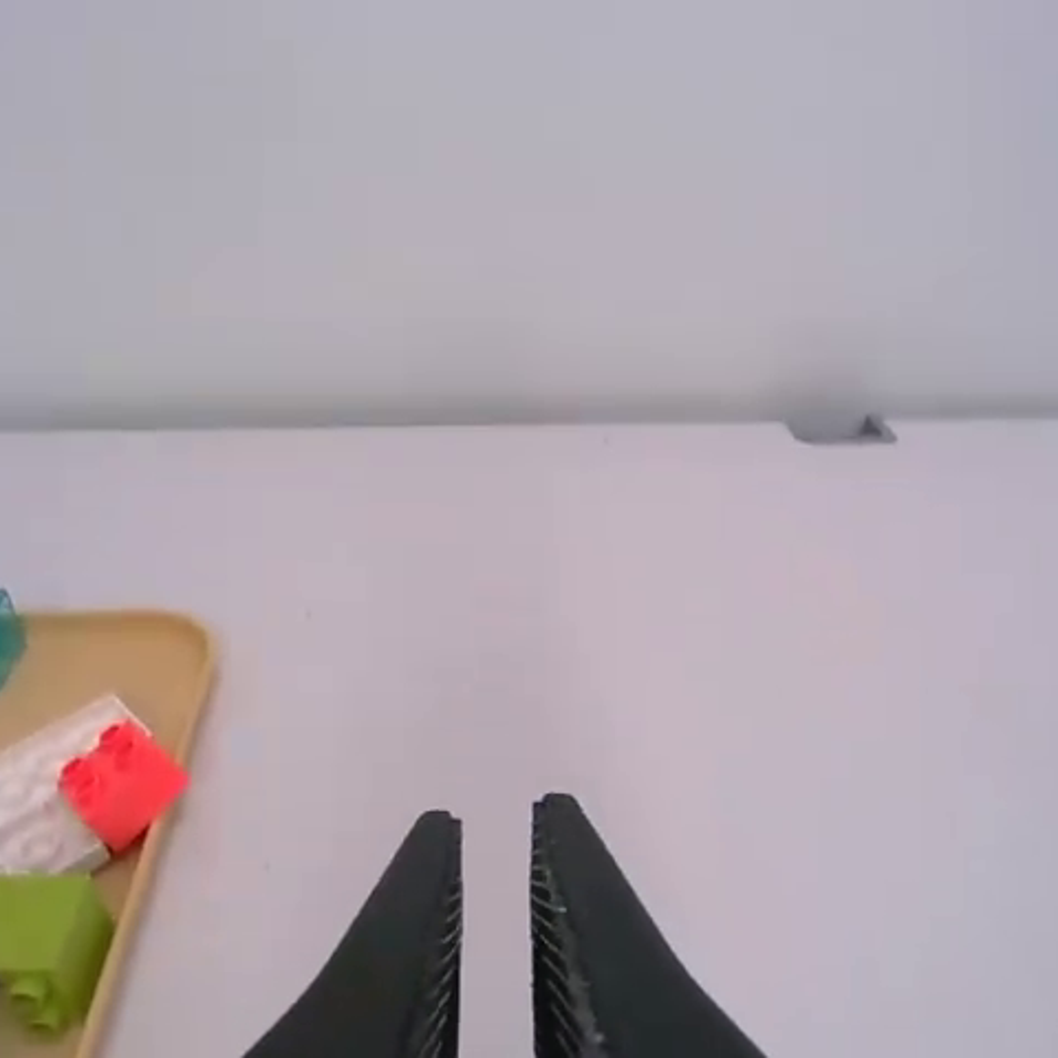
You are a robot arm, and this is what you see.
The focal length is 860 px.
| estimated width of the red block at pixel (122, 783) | 3.5 cm |
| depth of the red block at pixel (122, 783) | 29.1 cm |
